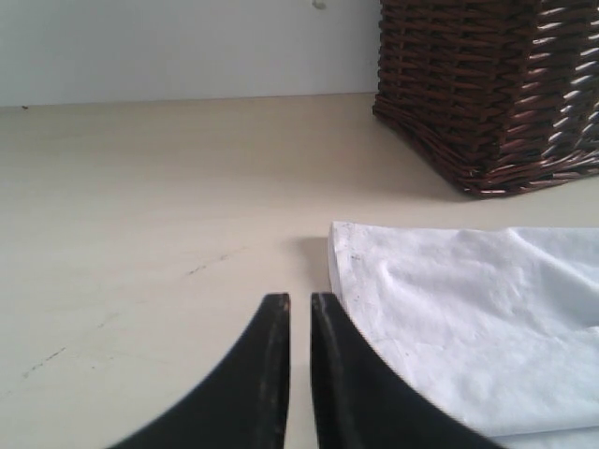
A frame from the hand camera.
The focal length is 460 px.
**Out of the spot at column 459, row 99 and the spot at column 147, row 398, which one is the farther away? Reply in plain English.**
It's the spot at column 459, row 99.

**the spot at column 229, row 155 further from lens than the spot at column 443, row 301
Yes or no?**
yes

**Camera-to-spot at column 481, row 97 range (cm)? Round it. Reply in plain English.**
It's roughly 42 centimeters from the lens.

**Depth of the spot at column 386, row 141 from the viewer (cm)? Round it. Reply in plain English.**
Somewhere near 57 centimeters.

**From the camera, how far is the spot at column 493, row 259 (cm)? Round it. Reply in plain English.**
39 centimeters or so.

